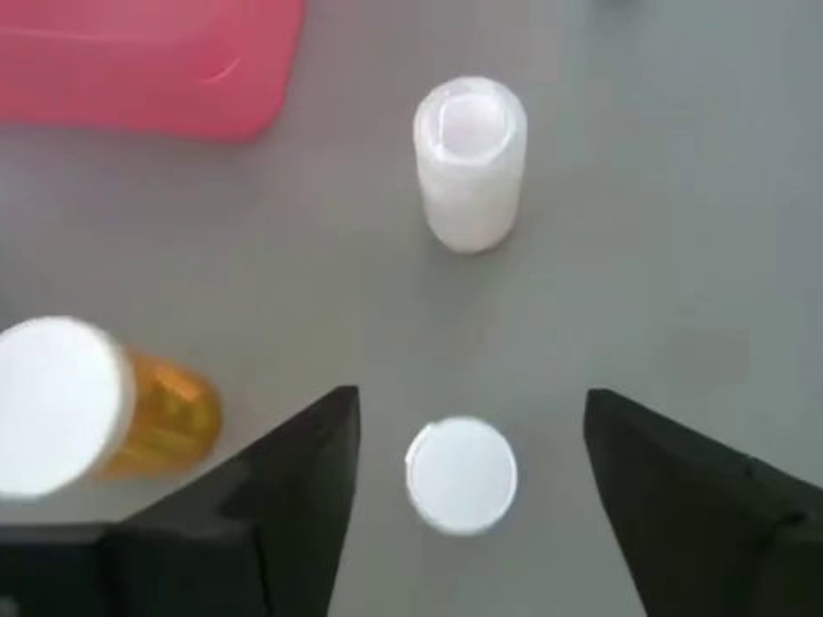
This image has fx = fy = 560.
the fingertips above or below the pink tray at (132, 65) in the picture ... below
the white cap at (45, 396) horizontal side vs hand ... left
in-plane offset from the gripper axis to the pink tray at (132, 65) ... left 0.102 m and up 0.069 m
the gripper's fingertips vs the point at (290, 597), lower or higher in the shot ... higher
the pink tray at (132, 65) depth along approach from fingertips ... 0.092 m
